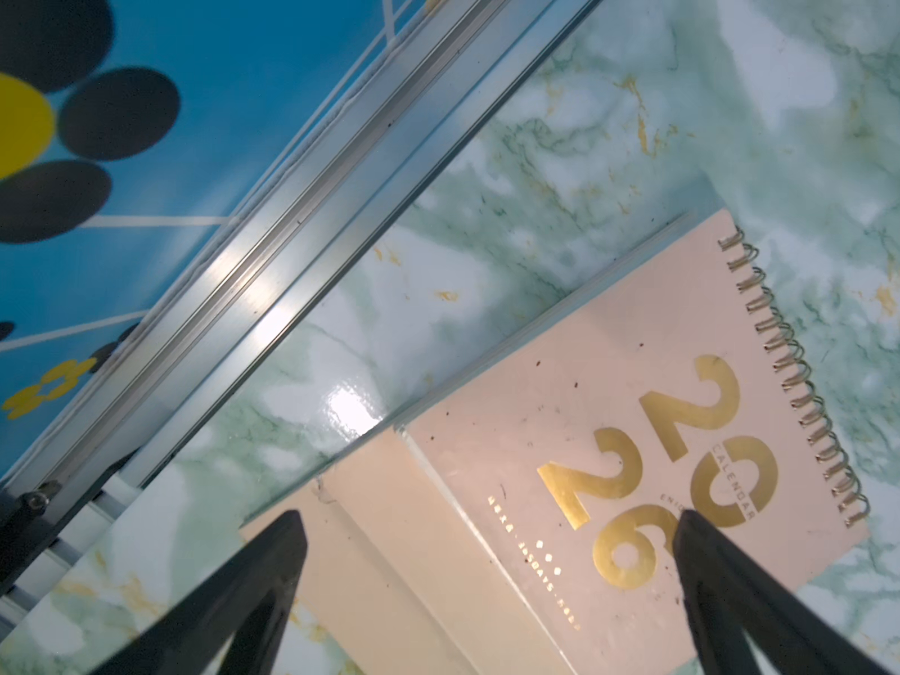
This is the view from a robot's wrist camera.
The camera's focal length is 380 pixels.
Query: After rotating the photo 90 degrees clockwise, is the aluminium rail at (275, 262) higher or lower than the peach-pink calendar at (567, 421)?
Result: higher
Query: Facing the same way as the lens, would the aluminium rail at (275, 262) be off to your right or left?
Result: left
